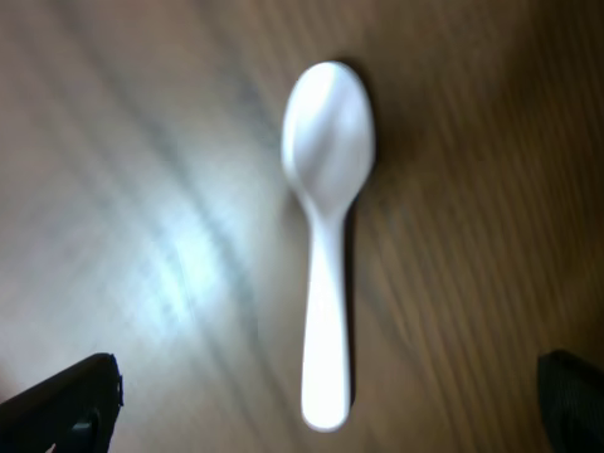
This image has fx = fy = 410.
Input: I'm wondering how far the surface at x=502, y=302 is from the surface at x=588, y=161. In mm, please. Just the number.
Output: 66
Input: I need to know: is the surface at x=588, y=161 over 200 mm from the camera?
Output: No
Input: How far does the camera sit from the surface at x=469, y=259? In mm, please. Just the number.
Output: 165
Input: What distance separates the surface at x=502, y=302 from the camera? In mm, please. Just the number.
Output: 169
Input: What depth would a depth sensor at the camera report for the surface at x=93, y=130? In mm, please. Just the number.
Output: 168
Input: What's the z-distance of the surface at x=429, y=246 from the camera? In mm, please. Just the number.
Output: 165
